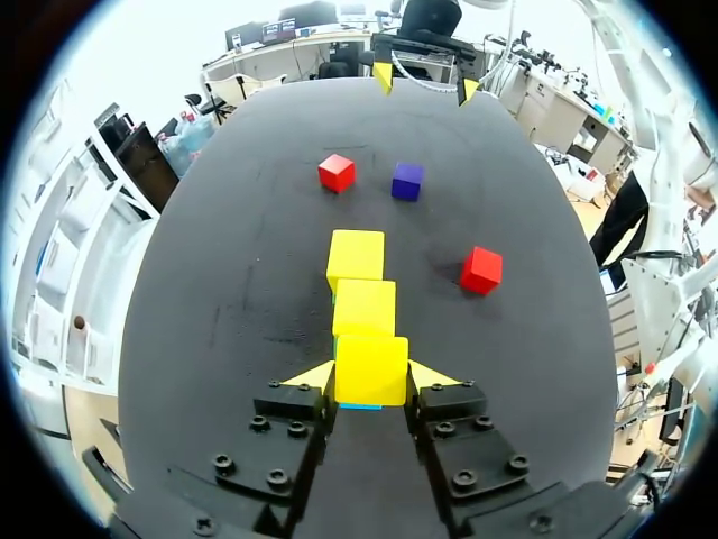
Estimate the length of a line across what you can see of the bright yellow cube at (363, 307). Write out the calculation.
Physical size ≈ 3.1 cm
Edges: (334, 306), (395, 309)
Apparent size = √((395 − 334)² + (309 − 306)²) = 61 px
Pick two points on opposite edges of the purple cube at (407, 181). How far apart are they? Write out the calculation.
Physical size ≈ 3.1 cm
Edges: (392, 178), (420, 184)
Apparent size = √((420 − 392)² + (184 − 178)²) = 29 px
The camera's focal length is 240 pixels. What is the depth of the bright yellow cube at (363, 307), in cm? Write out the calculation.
Distance from the camera = focal length × physical size ÷ apparent size = 240 × 3.1 ÷ 61 = 12.2 cm
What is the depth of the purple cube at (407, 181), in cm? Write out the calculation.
Distance from the camera = focal length × physical size ÷ apparent size = 240 × 3.1 ÷ 29 = 25.7 cm
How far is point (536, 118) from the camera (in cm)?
117.9
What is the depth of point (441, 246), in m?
0.240
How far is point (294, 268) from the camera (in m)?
0.226
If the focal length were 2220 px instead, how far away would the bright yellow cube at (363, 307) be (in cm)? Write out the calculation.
Distance from the camera = focal length × physical size ÷ apparent size = 2220 × 3.1 ÷ 61 = 112.8 cm
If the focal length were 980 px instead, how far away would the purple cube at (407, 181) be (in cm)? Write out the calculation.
Distance from the camera = focal length × physical size ÷ apparent size = 980 × 3.1 ÷ 29 = 104.8 cm
